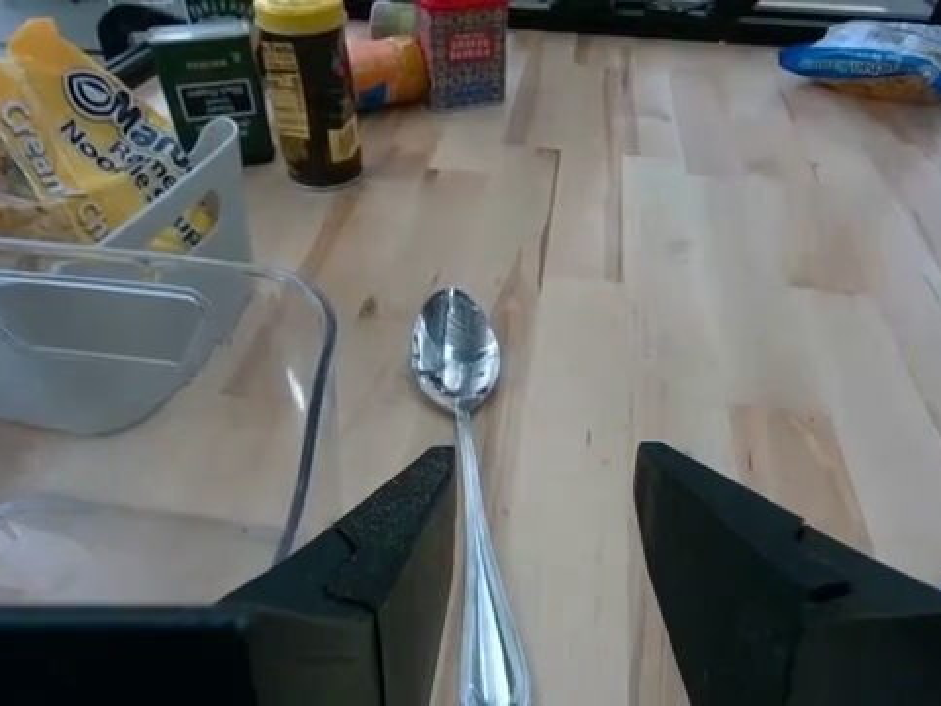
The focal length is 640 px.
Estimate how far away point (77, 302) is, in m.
0.206
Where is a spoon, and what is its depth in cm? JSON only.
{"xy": [455, 352], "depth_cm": 27.1}
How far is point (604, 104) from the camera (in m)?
0.511
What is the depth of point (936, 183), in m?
0.424
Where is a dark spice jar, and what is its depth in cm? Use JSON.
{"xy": [302, 57], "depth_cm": 35.3}
